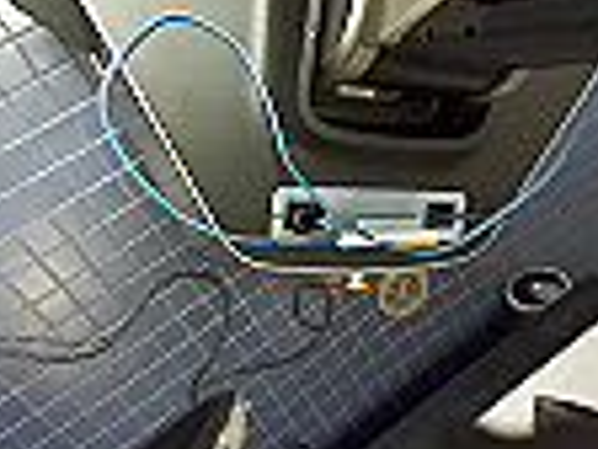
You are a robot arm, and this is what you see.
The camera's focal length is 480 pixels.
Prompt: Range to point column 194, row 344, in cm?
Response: 81.9

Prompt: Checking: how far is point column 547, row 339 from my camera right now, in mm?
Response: 861

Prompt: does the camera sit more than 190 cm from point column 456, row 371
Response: No.

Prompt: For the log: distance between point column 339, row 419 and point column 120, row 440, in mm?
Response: 441

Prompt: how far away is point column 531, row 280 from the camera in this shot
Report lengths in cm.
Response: 104.6

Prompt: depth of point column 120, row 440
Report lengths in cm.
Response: 81.6

